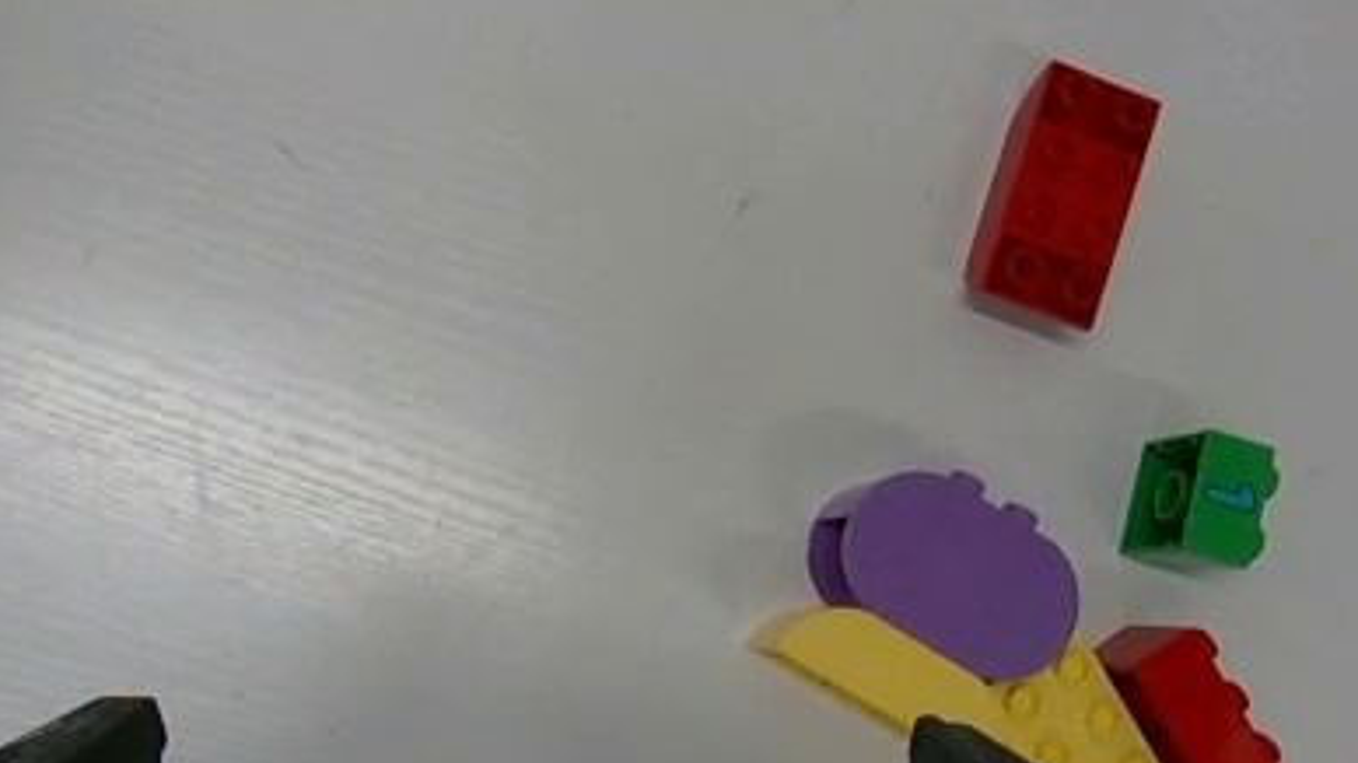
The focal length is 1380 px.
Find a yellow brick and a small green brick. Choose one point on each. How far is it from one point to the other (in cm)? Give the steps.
Yellow brick: at (1027, 719), depth ≈ 34.5 cm
Small green brick: at (1198, 498), depth ≈ 34.1 cm
Difference across the image ≈ 6.9 cm
Depth difference = 34.5 - 34.1 = 0.4 cm
Total distance = √(difference across the image² + depth difference²) = √(6.9² + 0.4²) = 6.9 cm
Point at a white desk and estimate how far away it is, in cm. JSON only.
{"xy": [162, 257], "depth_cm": 34.1}
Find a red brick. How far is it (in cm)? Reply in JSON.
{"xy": [1212, 750], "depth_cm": 34.1}
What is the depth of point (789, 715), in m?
0.36
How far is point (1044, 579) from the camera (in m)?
0.34
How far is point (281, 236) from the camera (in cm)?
34.5
